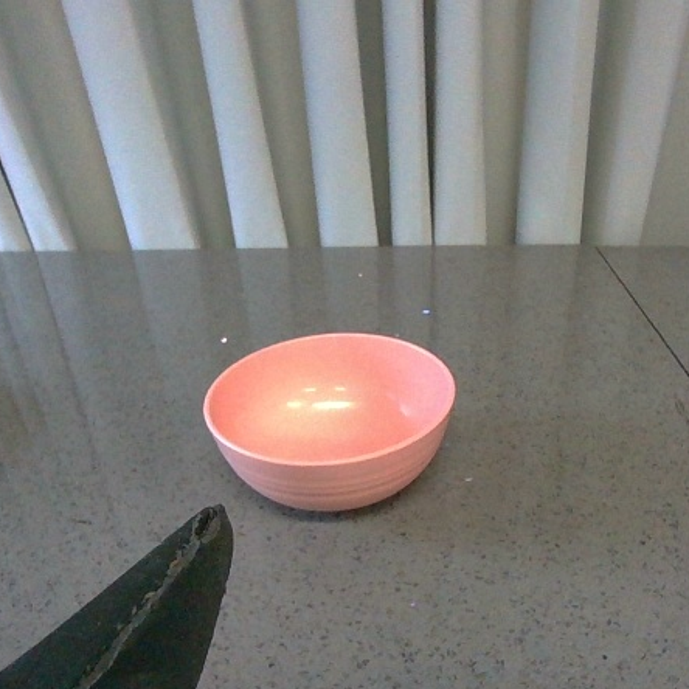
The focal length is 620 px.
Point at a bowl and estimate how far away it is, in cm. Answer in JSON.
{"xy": [329, 418], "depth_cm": 38.9}
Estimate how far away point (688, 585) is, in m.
0.28
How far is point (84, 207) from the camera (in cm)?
71.5
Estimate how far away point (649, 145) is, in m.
0.67
